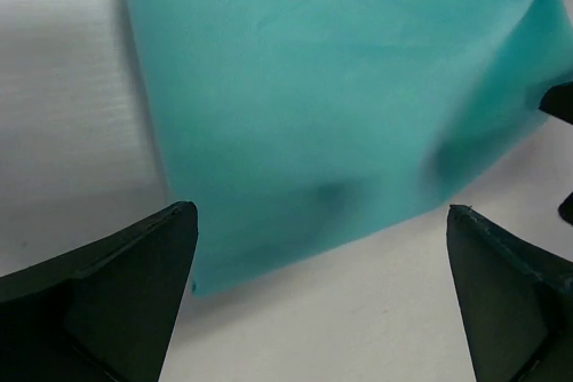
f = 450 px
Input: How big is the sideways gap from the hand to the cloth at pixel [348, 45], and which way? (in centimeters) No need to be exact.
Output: 1 cm to the right.
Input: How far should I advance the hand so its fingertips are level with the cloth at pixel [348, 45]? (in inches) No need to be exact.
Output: 3 in.
